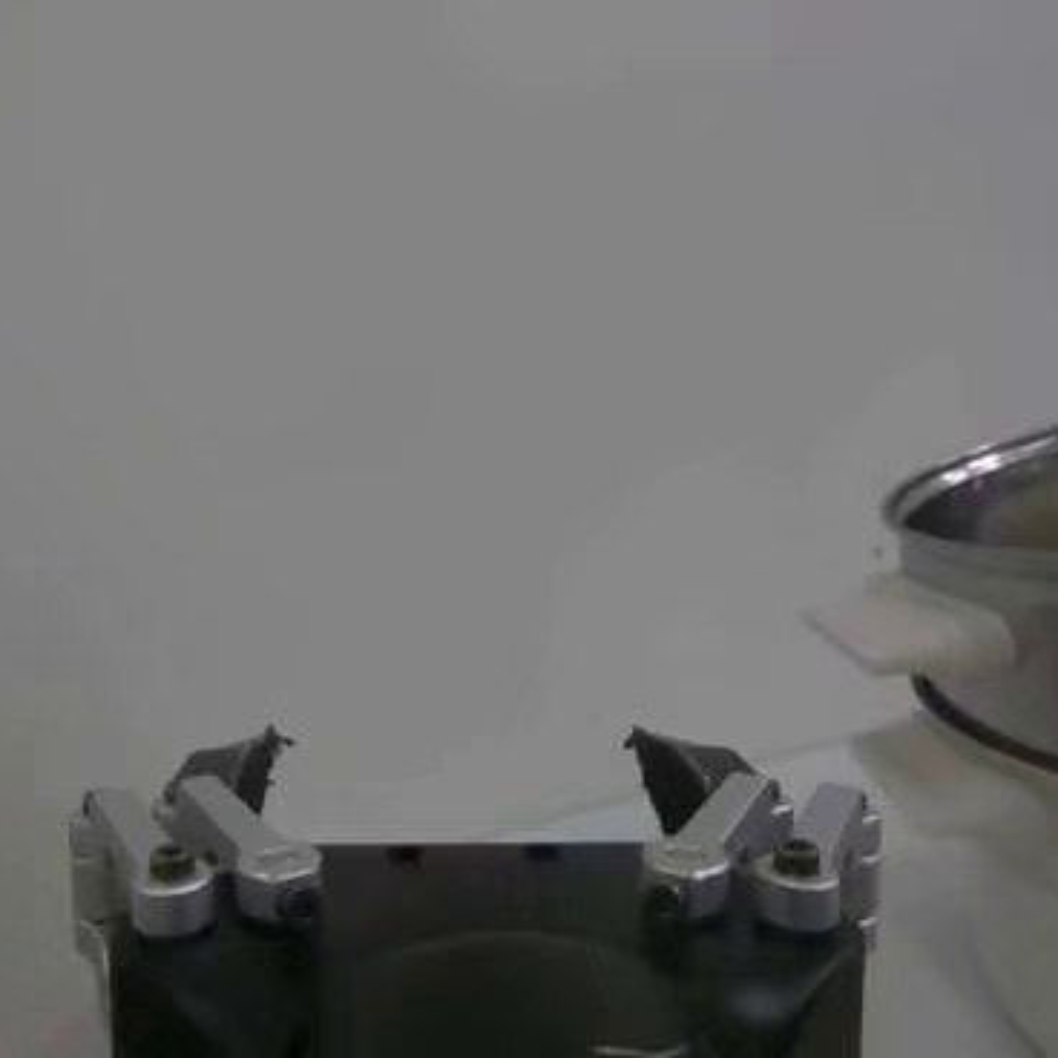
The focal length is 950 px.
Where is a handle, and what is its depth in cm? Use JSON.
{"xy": [904, 631], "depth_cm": 33.3}
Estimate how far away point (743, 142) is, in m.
0.608
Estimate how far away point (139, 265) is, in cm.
61.1
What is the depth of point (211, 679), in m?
0.670
